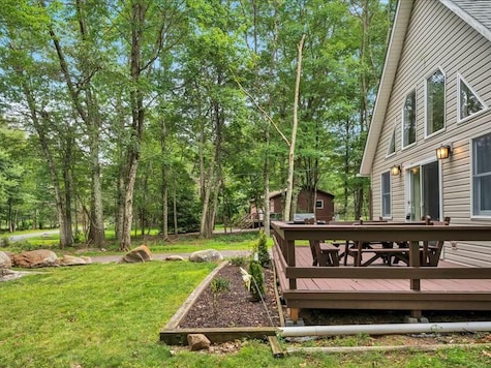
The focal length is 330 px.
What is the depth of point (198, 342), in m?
3.271
